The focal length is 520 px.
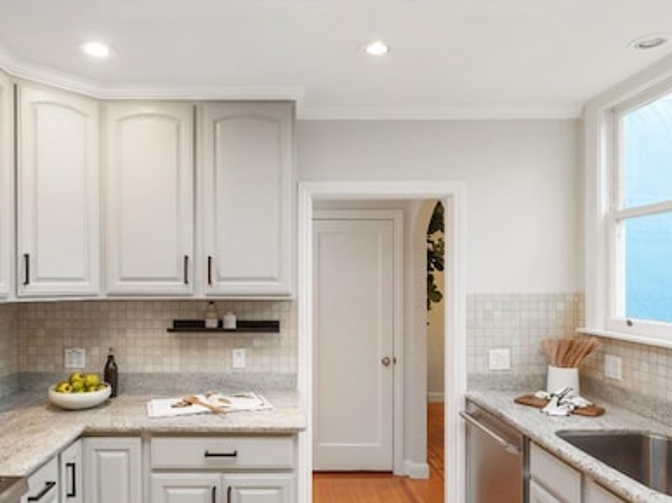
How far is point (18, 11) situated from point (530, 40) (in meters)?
1.96

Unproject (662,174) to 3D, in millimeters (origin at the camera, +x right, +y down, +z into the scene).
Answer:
(1493, -347, 2614)

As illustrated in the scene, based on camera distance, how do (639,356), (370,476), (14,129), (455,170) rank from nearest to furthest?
(14,129)
(639,356)
(455,170)
(370,476)

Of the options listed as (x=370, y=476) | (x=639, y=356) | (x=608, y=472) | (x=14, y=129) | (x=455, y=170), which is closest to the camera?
(x=608, y=472)

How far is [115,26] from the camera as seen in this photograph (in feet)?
6.34

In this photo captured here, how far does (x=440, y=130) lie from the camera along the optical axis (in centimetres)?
307

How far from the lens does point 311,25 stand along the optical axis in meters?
2.00

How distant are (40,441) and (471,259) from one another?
234cm

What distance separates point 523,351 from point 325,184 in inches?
57.6

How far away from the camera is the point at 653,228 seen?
2.66 meters

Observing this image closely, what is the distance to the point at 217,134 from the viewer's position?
260 centimetres

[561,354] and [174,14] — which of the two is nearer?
[174,14]

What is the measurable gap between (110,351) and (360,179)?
1714 millimetres

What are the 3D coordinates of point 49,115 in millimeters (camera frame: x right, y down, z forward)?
(-1348, -637, 2320)

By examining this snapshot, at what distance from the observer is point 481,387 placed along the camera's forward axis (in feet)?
9.78

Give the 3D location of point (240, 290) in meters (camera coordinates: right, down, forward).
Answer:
(-0.49, 0.20, 2.58)

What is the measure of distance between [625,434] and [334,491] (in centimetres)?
213

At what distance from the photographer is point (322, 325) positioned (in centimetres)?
404

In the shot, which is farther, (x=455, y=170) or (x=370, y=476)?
(x=370, y=476)

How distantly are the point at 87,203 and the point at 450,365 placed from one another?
2.15 meters

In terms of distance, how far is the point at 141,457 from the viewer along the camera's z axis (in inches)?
84.2

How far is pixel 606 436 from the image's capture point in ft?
7.32

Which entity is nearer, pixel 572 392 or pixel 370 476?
pixel 572 392
